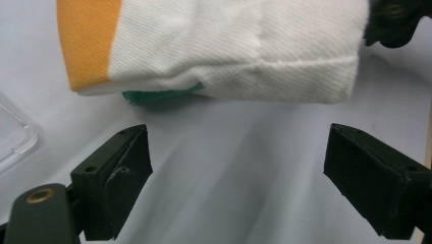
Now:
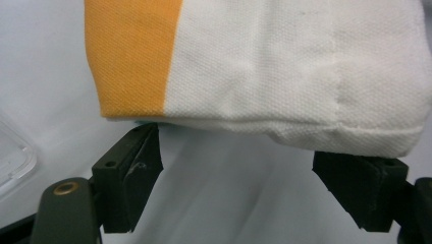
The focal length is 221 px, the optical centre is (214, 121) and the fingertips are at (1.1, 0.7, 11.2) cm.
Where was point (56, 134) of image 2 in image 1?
[56, 114]
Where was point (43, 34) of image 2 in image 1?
[40, 21]
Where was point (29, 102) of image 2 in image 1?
[28, 84]
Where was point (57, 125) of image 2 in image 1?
[57, 106]
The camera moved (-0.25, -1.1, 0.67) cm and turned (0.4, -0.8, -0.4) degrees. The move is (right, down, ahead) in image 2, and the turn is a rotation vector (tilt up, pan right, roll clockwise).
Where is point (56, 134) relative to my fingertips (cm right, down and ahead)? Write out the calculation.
Match in image 1: (56, 114)
Lens distortion: small
With the camera's turn undone = (56, 114) rotated by (-0.4, 0.8, 0.4) degrees = (61, 115)
Disparity in y = 115 - 134 = -19 px
Pixels from centre = 115 - 121 = -6 px
Depth = (focal length × move down - pixels from centre × move ahead) / disparity = (221 × (-1.1) - (-6) × 0.67) / (-19) = (-243.1 - (-4.02)) / (-19) = -239.08 / (-19) = 12.6 cm
Right of the camera = (x - centre x) × depth / focal length = (56 - 214) × 12.6 / 221 = -9.0 cm
Down from the camera = (y - centre y) × depth / focal length = (134 - 121) × 12.6 / 221 = 0.7 cm
Offset = (right, down, depth) - fingertips = (-9.0, 0.7, 12.6) - (1.1, 0.7, 11.2) = (-10.1, 0.0, 1.4) cm
Between the fingers? no
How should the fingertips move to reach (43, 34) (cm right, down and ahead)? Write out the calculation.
Match in image 1: (40, 21)
Lens distortion: small
With the camera's turn undone = (40, 21) rotated by (-0.4, 0.8, 0.4) degrees = (46, 23)
Disparity in y = 23 - 34 = -11 px
Pixels from centre = 23 - 121 = -98 px
Depth = (focal length × move down - pixels from centre × move ahead) / disparity = (221 × (-1.1) - (-98) × 0.67) / (-11) = (-243.1 - (-65.66)) / (-11) = -177.44 / (-11) = 16.1 cm
Right of the camera ≈ -12.6 cm
Down from the camera ≈ -6.5 cm
Offset = (right, down, depth) - fingertips = (-12.6, -6.5, 16.1) - (1.1, 0.7, 11.2) = (-13.7, -7.2, 4.9) cm
Between the fingers? no
